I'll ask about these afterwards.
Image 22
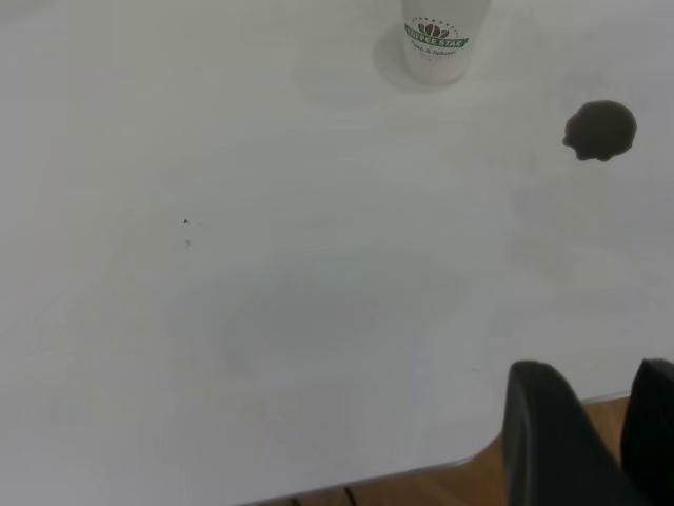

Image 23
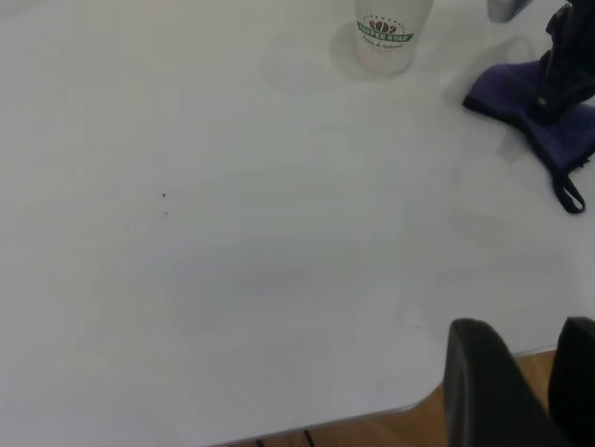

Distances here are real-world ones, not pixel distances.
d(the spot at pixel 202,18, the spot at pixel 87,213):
262 mm
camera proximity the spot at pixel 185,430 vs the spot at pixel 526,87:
the spot at pixel 185,430
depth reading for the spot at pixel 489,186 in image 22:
550 mm
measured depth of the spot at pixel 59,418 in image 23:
454 mm
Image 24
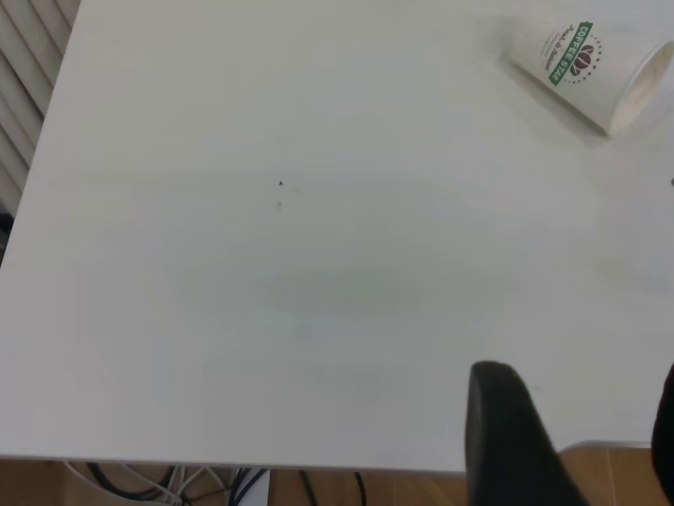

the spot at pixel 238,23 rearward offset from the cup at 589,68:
103 mm
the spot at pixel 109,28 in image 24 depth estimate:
628 mm
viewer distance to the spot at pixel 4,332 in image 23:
487 mm
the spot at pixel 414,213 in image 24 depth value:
538 mm
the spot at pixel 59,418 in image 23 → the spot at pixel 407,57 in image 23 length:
458 mm
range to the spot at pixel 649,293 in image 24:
506 mm
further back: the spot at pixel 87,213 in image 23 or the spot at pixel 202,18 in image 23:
the spot at pixel 202,18 in image 23
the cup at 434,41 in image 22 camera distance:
546 mm
